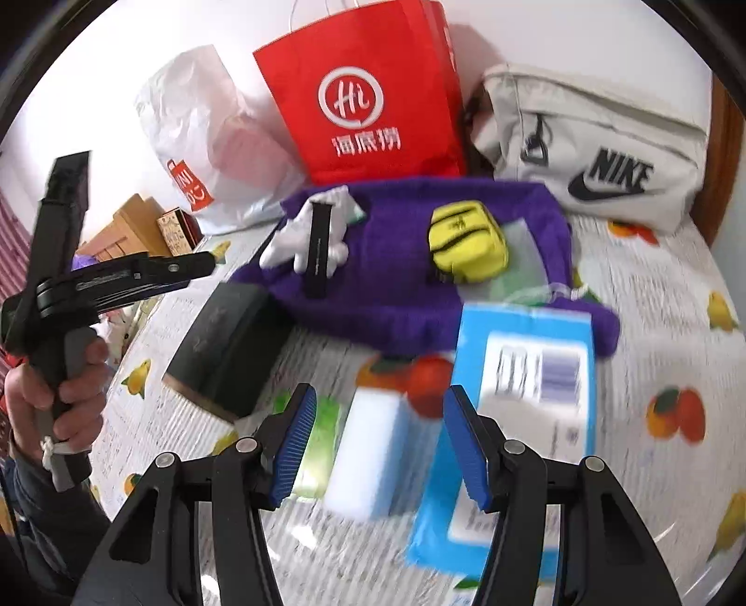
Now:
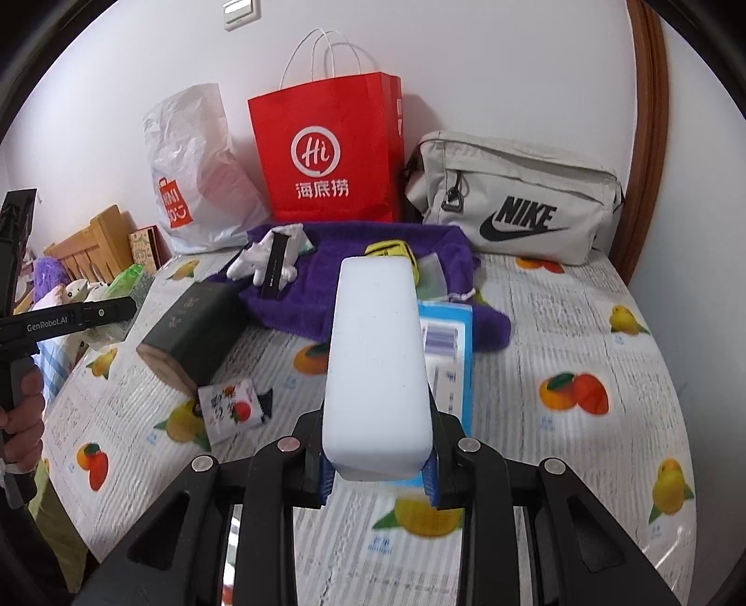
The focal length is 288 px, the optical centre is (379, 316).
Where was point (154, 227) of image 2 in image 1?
[180, 209]
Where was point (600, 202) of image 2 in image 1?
[695, 163]
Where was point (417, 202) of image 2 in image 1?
[488, 151]
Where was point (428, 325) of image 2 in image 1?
[542, 352]
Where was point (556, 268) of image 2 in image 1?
[650, 238]
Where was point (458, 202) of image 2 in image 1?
[541, 152]
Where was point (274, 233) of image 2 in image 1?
[313, 204]
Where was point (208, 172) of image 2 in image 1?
[221, 144]
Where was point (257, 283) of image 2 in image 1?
[299, 270]
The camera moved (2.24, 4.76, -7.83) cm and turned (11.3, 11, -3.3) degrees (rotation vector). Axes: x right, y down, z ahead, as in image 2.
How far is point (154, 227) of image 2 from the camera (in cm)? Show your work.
Same point in image 1: (180, 209)
Lens distortion: too large to triangulate
Estimated depth ≈ 68.8 cm
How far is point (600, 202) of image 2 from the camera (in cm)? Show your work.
Same point in image 1: (695, 163)
Lens distortion: too large to triangulate
Estimated depth ≈ 32.5 cm
